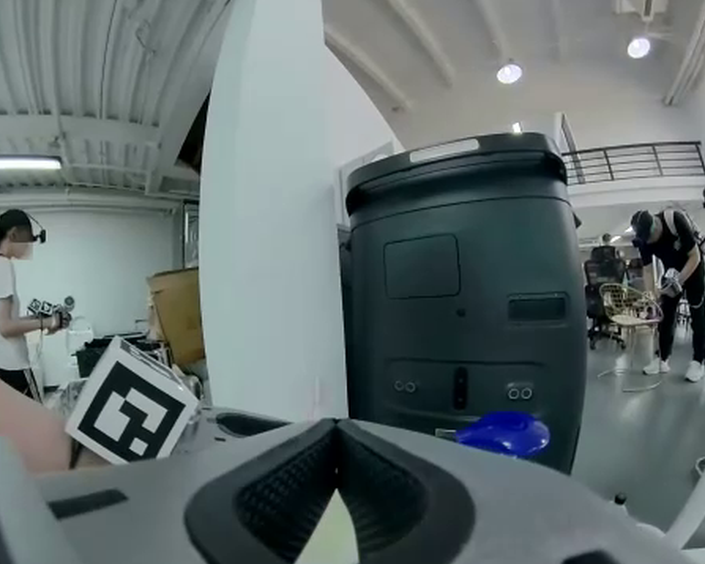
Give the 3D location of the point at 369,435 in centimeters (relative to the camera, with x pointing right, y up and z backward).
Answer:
(0.8, -6.3, -8.6)

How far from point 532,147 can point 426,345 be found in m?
0.43

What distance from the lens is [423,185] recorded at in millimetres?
479

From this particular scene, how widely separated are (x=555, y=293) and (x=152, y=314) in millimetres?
1748

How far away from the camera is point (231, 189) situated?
35.2cm

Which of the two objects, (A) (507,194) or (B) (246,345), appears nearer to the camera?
(B) (246,345)

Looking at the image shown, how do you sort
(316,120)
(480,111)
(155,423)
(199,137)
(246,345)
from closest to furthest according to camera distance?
(155,423), (246,345), (316,120), (199,137), (480,111)

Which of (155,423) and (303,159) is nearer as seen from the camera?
(155,423)

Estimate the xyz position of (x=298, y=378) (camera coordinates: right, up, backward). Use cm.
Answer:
(-9.9, -18.0, -41.3)

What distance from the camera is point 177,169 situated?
2262 millimetres

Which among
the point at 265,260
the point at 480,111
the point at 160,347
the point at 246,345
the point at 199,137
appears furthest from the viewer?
the point at 480,111

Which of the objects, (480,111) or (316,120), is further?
(480,111)

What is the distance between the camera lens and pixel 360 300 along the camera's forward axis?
1.824ft

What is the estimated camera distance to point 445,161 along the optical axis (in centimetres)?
41.3

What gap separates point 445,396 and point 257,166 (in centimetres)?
56.5

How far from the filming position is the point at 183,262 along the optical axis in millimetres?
1778

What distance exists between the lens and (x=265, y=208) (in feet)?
1.27

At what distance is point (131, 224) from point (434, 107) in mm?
6360

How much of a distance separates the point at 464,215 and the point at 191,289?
4.764 feet

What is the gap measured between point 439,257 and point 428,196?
13.1 cm

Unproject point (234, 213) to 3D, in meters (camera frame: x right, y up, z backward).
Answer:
(-0.184, 0.111, -0.345)

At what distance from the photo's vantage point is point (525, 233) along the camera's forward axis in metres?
0.40

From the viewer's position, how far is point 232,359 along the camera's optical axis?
14.13 inches
